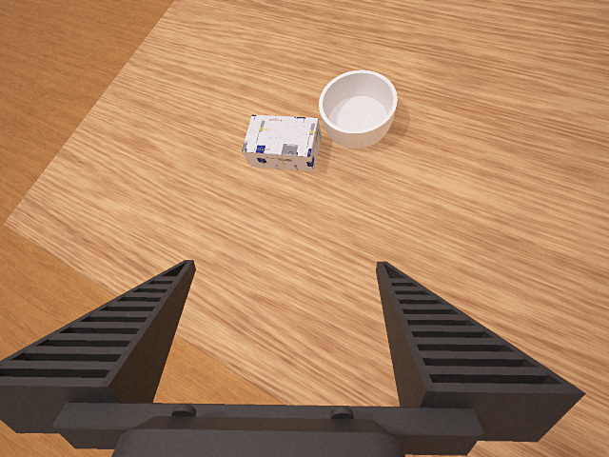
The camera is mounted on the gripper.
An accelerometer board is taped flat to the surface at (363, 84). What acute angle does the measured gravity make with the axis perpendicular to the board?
85 degrees.
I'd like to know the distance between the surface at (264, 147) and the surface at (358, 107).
13.3 cm.
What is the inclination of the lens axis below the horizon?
69 degrees.
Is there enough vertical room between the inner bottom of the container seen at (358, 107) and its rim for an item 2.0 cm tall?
Yep.
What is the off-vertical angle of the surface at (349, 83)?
4 degrees.
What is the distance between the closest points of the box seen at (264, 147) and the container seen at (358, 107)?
0.4 cm.
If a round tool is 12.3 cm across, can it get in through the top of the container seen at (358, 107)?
Nope.
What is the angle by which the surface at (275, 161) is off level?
90 degrees.
